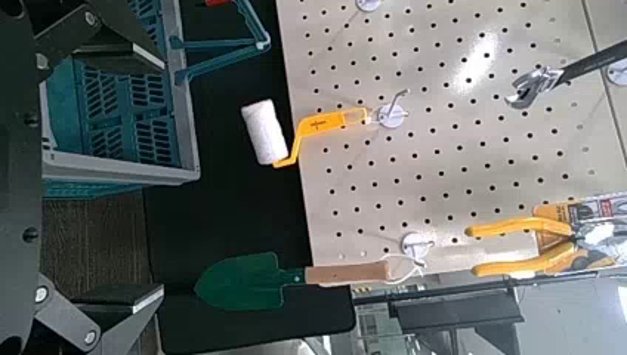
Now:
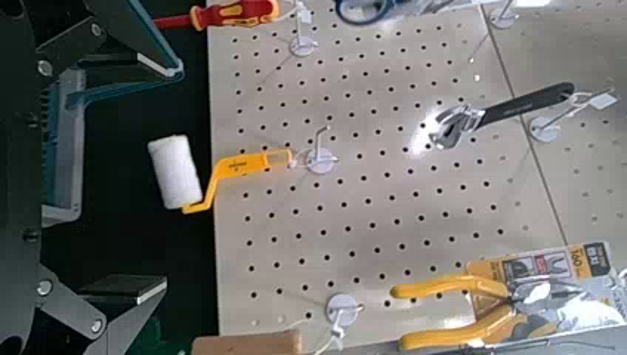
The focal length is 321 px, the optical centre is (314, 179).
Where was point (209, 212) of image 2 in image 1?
[295, 166]
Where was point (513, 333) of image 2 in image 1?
[573, 265]
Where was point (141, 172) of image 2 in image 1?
[231, 133]
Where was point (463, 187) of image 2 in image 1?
[530, 135]
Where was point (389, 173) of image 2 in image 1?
[457, 125]
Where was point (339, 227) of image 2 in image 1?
[411, 175]
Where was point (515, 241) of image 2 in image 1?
[580, 185]
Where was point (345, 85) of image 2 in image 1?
[413, 38]
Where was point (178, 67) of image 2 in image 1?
[266, 40]
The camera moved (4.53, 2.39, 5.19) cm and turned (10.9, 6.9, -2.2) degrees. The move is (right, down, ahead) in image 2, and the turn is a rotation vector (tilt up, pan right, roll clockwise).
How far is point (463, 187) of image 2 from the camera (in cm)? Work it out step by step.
Same point in image 1: (530, 135)
Lens distortion: small
Without the rotation = (530, 135) rotated by (-10.9, -6.9, 2.2) degrees = (477, 204)
Disparity in y = 204 − 187 = 17 px
Pixels from centre = 204 − 179 = 25 px
Depth = (focal length × move down − pixels from centre × move ahead) ÷ disparity = (321 × 2.39 − 25 × 5.19) ÷ 17 = (767.19 − 129.75) ÷ 17 = 637.44 ÷ 17 = 37.5 cm
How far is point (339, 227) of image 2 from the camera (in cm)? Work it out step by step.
Same point in image 1: (411, 175)
Lens distortion: small
Without the rotation = (411, 175) rotated by (-10.9, -6.9, 2.2) degrees = (370, 239)
Disparity in x = 370 − 339 = 31 px
Pixels from centre = 370 − 314 = 56 px
Depth = (focal length × move right − pixels from centre × move ahead) ÷ disparity = (321 × 4.53 − 56 × 5.19) ÷ 31 = (1454.13 − 290.64) ÷ 31 = 1163.49 ÷ 31 = 37.5 cm
